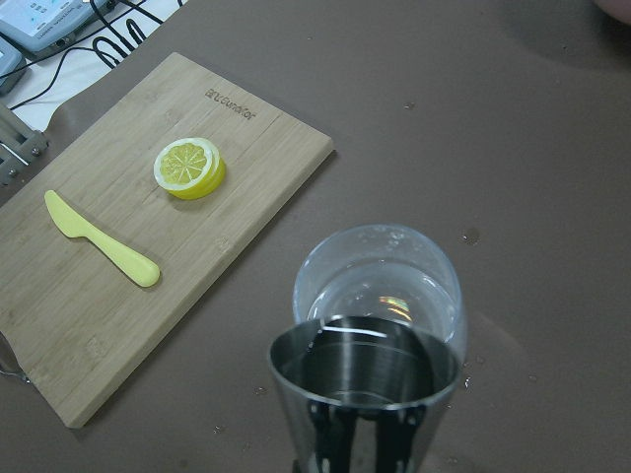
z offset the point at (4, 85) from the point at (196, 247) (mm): 319
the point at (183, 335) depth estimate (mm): 388
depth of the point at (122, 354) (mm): 374
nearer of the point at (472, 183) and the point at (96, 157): point at (472, 183)
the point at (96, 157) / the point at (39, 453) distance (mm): 280
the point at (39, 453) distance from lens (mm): 365
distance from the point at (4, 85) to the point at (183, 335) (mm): 606
